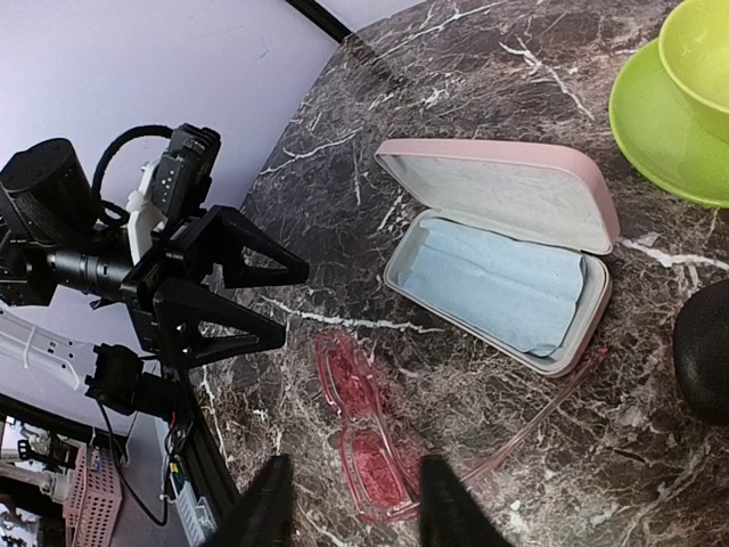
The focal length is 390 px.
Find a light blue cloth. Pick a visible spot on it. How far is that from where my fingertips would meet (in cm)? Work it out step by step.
Where the fingertips would meet: pixel (355, 472), depth: about 9.4 cm
Light blue cloth: pixel (515, 290), depth: about 22.3 cm
Ahead = object depth - fingertip depth = 22.3 - 9.4 = 12.9 cm
Right of the fingertips: about 9.7 cm
Down from the fingertips: about -4.2 cm
Total distance = sqrt(ahead^2 + right^2 + down^2) = sqrt(12.9^2 + 9.7^2 + (-4.2)^2) = 16.7 cm
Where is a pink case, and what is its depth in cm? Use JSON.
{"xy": [519, 190], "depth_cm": 20.5}
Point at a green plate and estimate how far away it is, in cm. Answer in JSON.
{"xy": [681, 158], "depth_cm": 16.3}
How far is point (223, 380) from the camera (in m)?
0.464
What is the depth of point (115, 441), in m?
0.672
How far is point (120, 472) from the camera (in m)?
0.644
